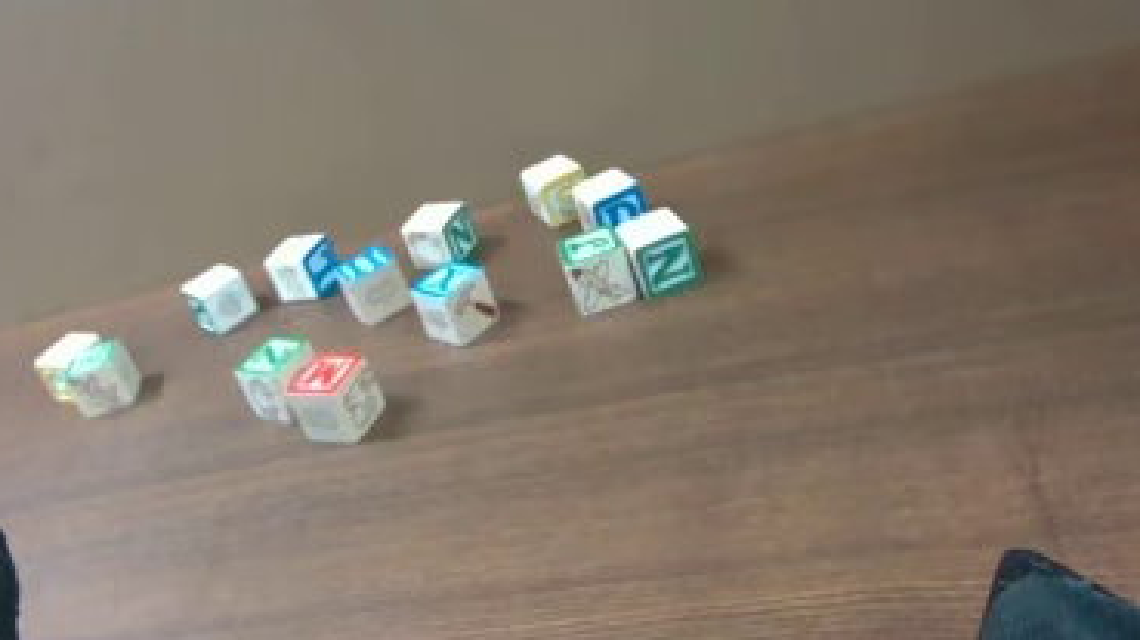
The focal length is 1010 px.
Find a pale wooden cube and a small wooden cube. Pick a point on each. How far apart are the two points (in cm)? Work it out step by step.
Pale wooden cube: pixel (335, 394), depth ≈ 45.4 cm
Small wooden cube: pixel (594, 261), depth ≈ 48.5 cm
Offset in the image plane ≈ 13.4 cm
Depth offset = 48.5 - 45.4 = 3.1 cm
Distance = √(offset in the image plane² + depth offset²) = √(13.4² + 3.1²) = 13.8 cm
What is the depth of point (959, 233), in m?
0.449
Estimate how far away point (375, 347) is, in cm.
53.5
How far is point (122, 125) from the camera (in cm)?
66.5
